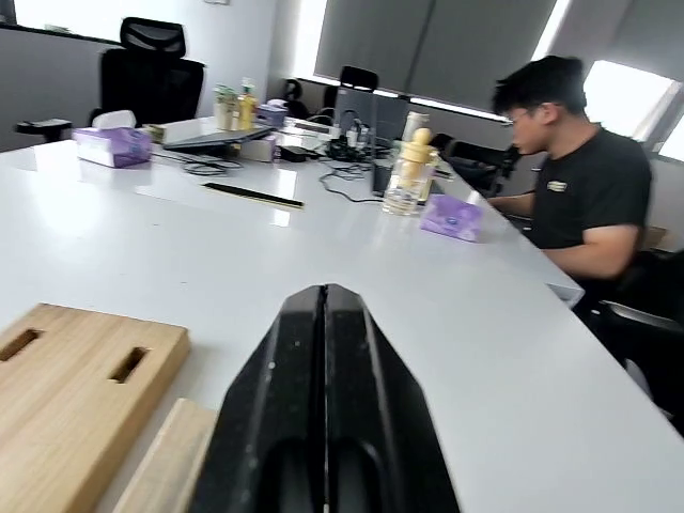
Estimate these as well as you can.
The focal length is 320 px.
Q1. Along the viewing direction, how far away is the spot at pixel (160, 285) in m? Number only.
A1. 0.379

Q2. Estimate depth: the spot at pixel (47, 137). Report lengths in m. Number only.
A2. 1.214

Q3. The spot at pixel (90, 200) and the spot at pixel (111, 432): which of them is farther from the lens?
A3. spot at pixel (90, 200)

